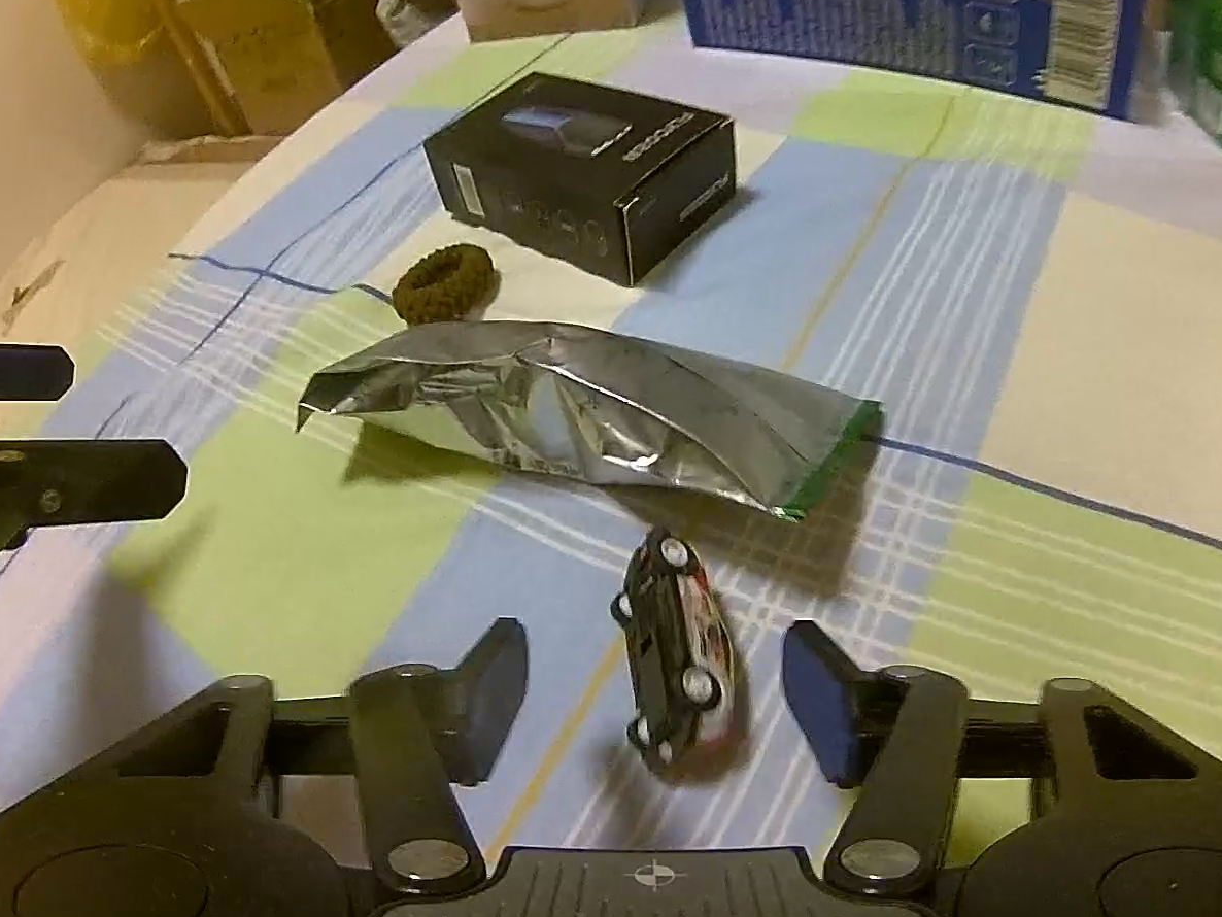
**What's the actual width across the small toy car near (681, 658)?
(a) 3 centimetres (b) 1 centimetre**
a

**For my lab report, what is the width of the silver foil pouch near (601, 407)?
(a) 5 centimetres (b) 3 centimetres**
a

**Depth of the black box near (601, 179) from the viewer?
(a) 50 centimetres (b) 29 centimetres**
b

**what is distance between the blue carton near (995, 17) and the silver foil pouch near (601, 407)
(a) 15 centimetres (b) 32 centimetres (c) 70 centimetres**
b

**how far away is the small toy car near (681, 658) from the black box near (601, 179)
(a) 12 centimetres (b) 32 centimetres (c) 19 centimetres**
c

